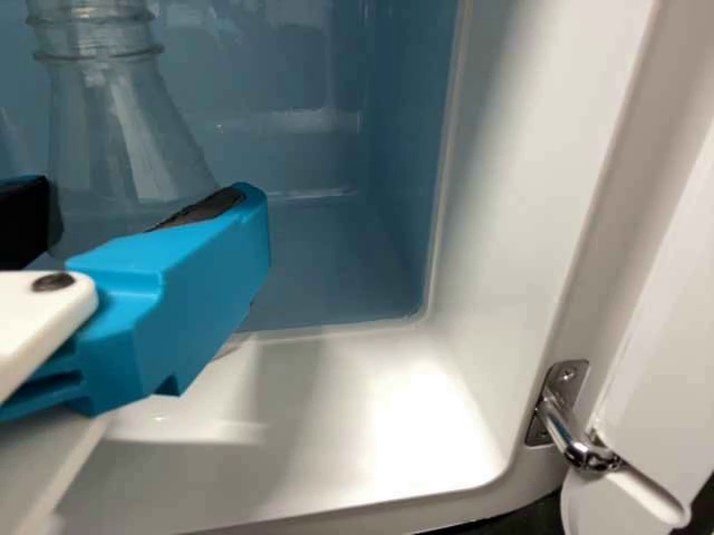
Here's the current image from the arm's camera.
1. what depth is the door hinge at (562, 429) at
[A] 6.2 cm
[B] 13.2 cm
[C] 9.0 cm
[B] 13.2 cm
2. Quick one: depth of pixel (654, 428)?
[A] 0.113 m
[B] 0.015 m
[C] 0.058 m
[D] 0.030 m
[A] 0.113 m
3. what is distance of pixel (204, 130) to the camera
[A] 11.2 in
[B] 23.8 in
[A] 11.2 in
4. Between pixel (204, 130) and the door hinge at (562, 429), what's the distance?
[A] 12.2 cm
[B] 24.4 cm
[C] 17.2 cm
[B] 24.4 cm
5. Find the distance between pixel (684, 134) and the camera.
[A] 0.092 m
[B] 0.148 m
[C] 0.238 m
[A] 0.092 m
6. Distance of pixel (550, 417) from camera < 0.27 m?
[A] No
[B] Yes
[B] Yes
